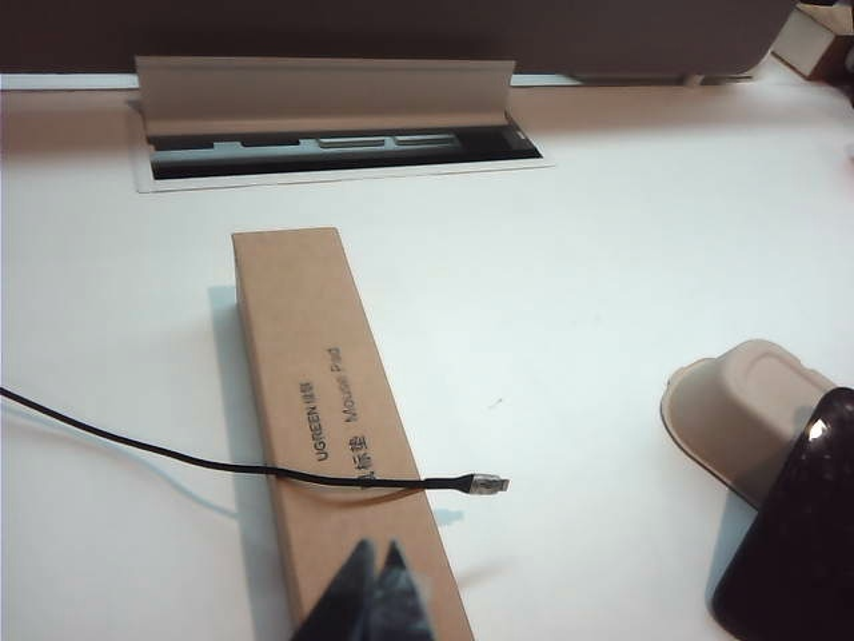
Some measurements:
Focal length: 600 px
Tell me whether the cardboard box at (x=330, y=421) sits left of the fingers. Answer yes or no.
yes

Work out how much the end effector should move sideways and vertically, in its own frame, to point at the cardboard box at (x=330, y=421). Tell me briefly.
Move the gripper 0.047 m left and 0.111 m down.

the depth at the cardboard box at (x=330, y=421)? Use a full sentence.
Relative to the camera, the cardboard box at (x=330, y=421) sits at a depth of 0.303 m.

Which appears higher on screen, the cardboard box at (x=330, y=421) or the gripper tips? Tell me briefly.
The cardboard box at (x=330, y=421) is higher in the image.

